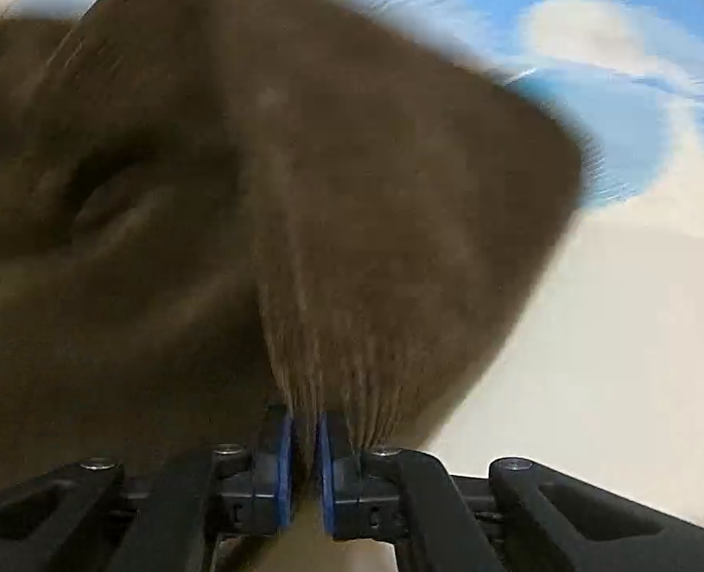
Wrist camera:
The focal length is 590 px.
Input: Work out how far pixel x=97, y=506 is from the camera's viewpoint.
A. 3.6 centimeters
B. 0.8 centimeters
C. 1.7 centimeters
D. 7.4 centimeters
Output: D
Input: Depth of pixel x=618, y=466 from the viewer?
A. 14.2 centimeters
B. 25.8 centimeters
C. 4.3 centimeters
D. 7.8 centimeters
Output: B
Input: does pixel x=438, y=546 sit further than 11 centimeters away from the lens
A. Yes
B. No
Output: B
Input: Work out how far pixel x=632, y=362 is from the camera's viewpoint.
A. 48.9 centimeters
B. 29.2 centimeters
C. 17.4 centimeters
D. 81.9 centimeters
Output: B
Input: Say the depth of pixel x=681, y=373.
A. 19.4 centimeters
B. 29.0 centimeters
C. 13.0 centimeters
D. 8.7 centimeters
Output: B
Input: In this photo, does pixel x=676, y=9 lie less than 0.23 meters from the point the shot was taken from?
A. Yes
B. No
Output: B
